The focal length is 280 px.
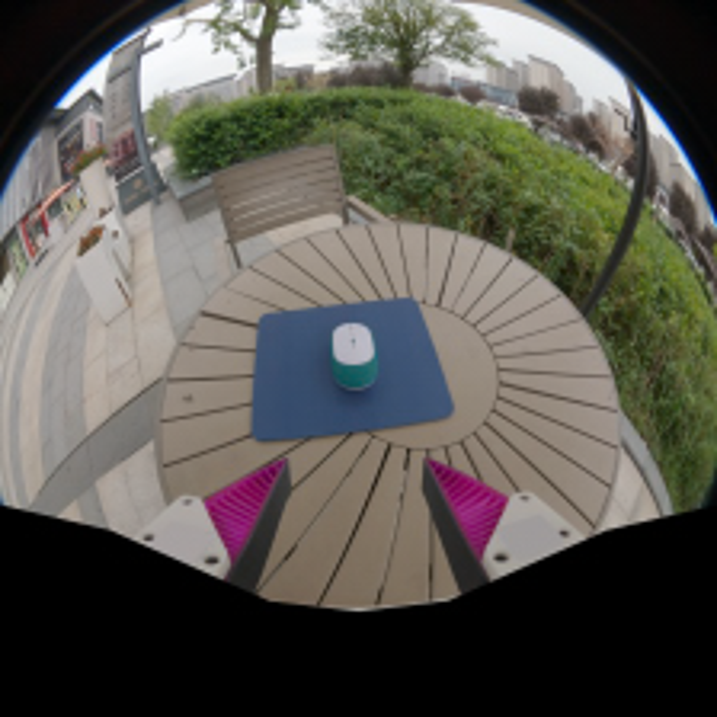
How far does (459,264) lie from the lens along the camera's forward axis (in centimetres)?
52.5

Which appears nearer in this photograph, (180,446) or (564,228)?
(180,446)

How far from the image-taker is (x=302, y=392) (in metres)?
0.36

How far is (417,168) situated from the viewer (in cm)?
183.1

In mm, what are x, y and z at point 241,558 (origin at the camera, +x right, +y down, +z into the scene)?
(-38, 66, 67)

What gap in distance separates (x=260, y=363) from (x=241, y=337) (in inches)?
2.62

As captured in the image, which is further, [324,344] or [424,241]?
[424,241]

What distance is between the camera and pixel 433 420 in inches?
13.39

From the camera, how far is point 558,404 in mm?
343

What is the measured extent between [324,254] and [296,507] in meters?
0.46

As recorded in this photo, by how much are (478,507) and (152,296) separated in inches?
87.23

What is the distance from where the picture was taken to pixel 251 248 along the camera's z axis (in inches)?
71.52

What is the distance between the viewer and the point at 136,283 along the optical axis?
1710 mm

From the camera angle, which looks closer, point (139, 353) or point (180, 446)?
point (180, 446)

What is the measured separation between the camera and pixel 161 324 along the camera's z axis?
4.638ft

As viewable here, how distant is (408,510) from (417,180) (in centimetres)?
217.9

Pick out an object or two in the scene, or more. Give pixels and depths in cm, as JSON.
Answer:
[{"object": "round wooden slatted table", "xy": [513, 401], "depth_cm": 35.1}, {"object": "wooden chair", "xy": [283, 193], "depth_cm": 86.3}, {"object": "blue mouse mat", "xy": [350, 372], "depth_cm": 34.2}, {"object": "green hedge", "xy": [481, 161], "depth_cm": 140.7}]

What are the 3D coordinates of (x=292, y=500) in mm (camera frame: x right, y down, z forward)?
(-75, 163, 284)
